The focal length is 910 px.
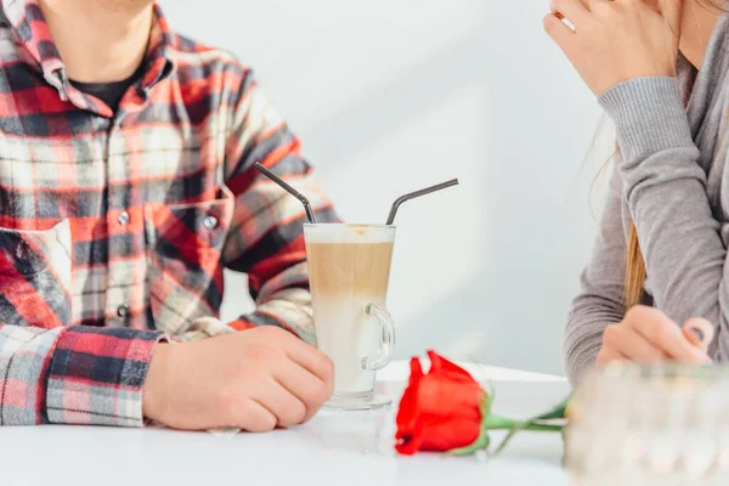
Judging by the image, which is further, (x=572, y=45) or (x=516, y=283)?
(x=516, y=283)

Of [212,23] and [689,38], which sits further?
[212,23]

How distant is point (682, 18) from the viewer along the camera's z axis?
3.29ft

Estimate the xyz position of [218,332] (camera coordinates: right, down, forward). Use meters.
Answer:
(-0.18, 0.11, 1.12)

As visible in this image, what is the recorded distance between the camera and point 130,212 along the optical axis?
1268mm

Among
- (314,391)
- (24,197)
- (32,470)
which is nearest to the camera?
(32,470)

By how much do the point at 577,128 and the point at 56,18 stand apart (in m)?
1.76

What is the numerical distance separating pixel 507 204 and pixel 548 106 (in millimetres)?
312

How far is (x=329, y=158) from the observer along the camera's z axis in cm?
261

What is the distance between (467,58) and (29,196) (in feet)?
5.72

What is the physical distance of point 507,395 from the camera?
100 cm

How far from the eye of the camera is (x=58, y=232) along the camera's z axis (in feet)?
4.00

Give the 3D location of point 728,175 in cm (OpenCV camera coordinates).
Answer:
(34, -6, 84)

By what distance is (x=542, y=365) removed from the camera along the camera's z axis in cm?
270

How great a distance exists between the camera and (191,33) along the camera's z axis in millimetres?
2516

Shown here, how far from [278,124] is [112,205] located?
0.29 m

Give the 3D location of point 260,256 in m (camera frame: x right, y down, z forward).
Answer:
(-0.15, 0.02, 1.32)

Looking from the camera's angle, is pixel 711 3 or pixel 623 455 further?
pixel 711 3

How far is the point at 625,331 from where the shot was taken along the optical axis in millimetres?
660

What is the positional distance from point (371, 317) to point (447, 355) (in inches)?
71.3

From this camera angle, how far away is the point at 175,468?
66cm

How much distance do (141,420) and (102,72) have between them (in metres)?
0.64

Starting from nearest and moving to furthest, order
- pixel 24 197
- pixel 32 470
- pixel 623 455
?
pixel 623 455 < pixel 32 470 < pixel 24 197
